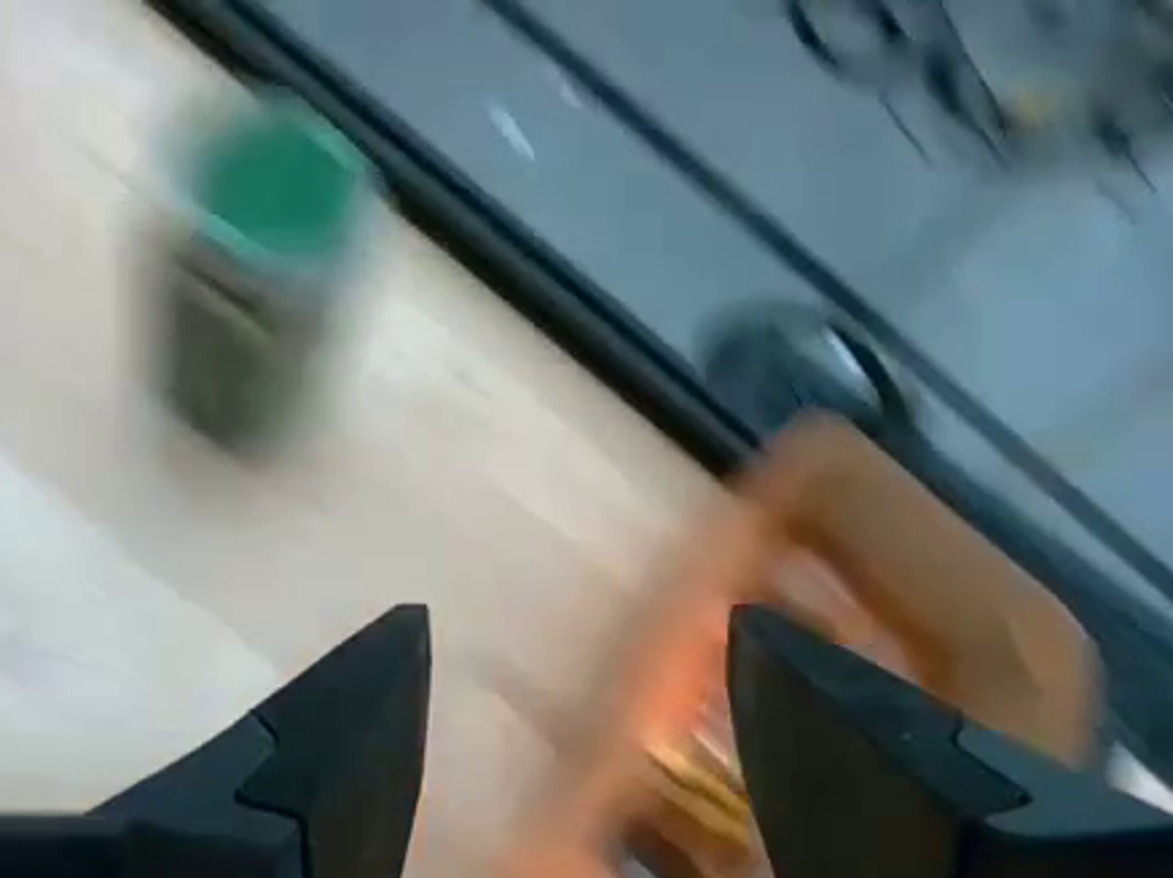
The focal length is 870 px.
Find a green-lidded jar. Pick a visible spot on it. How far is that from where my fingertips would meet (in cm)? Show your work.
Where the fingertips would meet: at (581, 636), depth ≈ 10.9 cm
Green-lidded jar: at (272, 175), depth ≈ 19.1 cm
Ahead = object depth − fingertip depth = 19.1 − 10.9 = 8.2 cm
Right of the fingertips ≈ -6.0 cm
Down from the fingertips ≈ -8.7 cm
Total distance = √(ahead² + right² + down²) = √(8.2² + (-6.0)² + (-8.7)²) = 13.4 cm
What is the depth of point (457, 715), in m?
0.27
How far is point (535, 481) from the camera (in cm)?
31.0
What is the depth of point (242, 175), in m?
0.19
